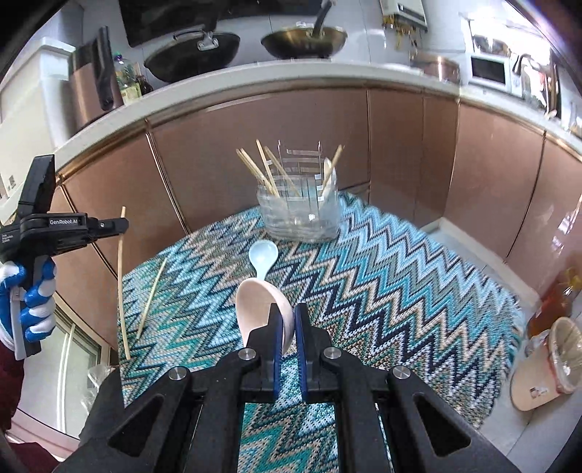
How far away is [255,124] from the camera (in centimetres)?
44.0

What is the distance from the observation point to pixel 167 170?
418mm

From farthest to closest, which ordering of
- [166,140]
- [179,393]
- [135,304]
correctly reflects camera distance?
[166,140] > [135,304] > [179,393]

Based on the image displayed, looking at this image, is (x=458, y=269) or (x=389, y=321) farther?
(x=458, y=269)

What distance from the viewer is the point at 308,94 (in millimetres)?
437

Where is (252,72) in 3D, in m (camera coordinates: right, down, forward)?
(-0.075, -0.385, 0.357)

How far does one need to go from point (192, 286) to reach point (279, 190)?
223mm

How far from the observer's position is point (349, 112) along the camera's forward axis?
19.72 inches

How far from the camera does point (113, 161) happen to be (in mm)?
343

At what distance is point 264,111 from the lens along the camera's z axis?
1.406 ft

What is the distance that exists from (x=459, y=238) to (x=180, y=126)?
1290 millimetres

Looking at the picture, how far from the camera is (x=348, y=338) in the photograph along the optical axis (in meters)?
0.255

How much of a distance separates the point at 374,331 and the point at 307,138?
46.4 centimetres

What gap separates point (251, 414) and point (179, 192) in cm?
46.2

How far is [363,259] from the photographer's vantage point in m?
0.358

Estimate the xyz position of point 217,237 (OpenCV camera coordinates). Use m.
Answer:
(-0.150, -0.033, 0.463)

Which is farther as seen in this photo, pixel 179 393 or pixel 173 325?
pixel 173 325

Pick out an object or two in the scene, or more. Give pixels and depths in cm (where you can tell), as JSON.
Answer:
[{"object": "pale blue spoon", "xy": [262, 256], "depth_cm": 37.6}, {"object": "pink ceramic spoon", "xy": [254, 302], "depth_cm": 13.0}, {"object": "clear utensil holder", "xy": [299, 215]}, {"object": "chopstick", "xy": [120, 276], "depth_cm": 22.5}, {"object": "bag", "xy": [565, 349]}, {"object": "microwave", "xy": [489, 69]}]
